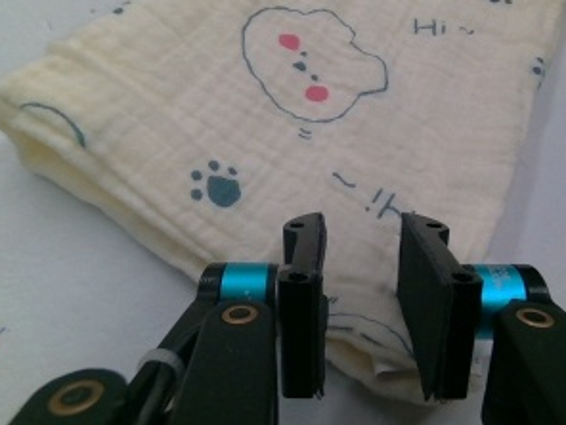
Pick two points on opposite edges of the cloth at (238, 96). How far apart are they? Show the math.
True size: about 14.3 cm
Edges: (81, 29), (502, 210)
Apparent size = sqrt((502 - 81)^2 + (210 - 29)^2) = 458 px
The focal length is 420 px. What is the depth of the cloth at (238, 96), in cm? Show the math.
Distance = focal length * true size / apparent size = 420 * 14.3 / 458 = 13.1 cm
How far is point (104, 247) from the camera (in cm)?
11.6
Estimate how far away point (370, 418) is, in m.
0.102
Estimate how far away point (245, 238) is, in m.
0.112
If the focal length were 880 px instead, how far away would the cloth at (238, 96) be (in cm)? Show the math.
Distance = focal length * true size / apparent size = 880 * 14.3 / 458 = 27.5 cm
